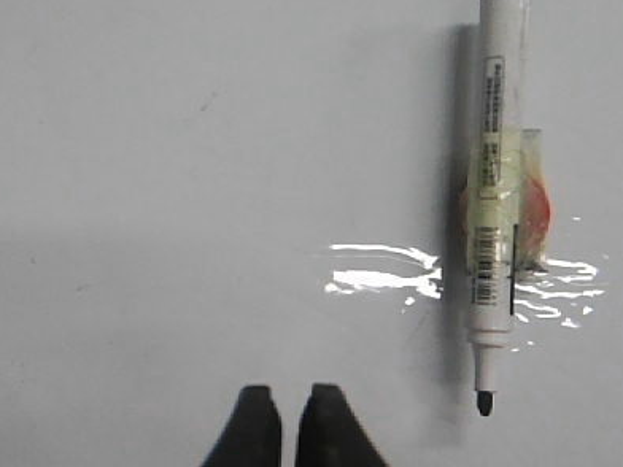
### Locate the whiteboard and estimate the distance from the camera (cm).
(102, 107), 26 centimetres

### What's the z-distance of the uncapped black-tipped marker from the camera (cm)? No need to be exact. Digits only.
24

